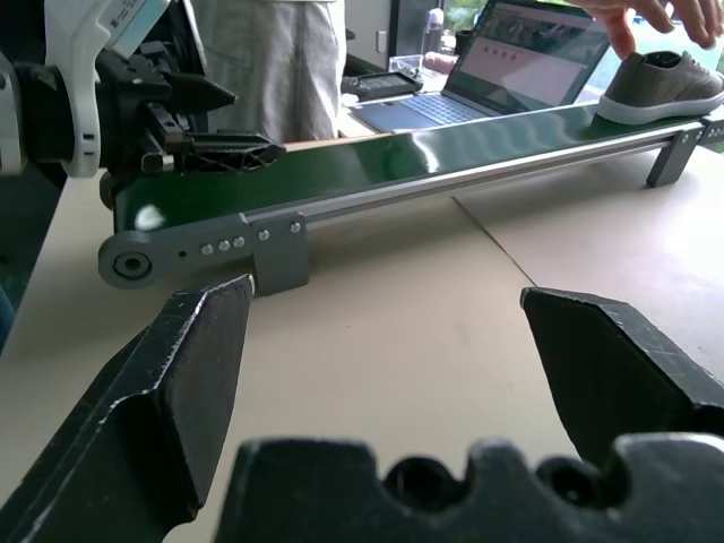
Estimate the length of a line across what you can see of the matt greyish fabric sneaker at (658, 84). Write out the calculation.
True size ≈ 5.7 cm
Edge pixels: (655, 52), (662, 117)
Size in the image = √((662 - 655)² + (117 - 52)²) = 65 px
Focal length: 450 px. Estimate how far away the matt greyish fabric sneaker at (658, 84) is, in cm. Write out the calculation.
Distance = focal length × true size / size in the image = 450 × 5.7 / 65 = 39.5 cm
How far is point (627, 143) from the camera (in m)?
0.376
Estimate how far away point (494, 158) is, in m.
0.333
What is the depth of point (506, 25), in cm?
68.2
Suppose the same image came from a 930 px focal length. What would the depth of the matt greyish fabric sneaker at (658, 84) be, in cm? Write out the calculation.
Distance = focal length × true size / size in the image = 930 × 5.7 / 65 = 81.6 cm
